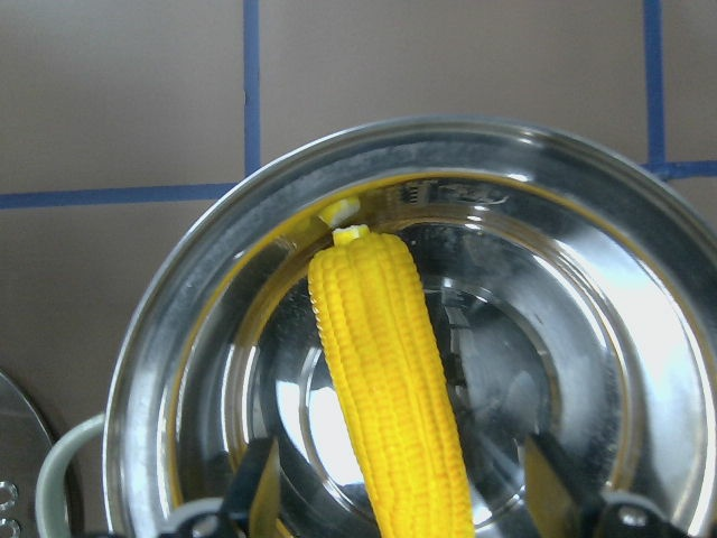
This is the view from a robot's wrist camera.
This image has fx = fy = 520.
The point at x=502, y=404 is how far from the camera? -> approximately 27.7 cm
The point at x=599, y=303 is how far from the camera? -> approximately 24.2 cm
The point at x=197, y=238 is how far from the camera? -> approximately 19.9 cm
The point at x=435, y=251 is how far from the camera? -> approximately 26.8 cm
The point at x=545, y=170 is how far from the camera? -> approximately 19.2 cm
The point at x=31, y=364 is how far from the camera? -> approximately 32.4 cm
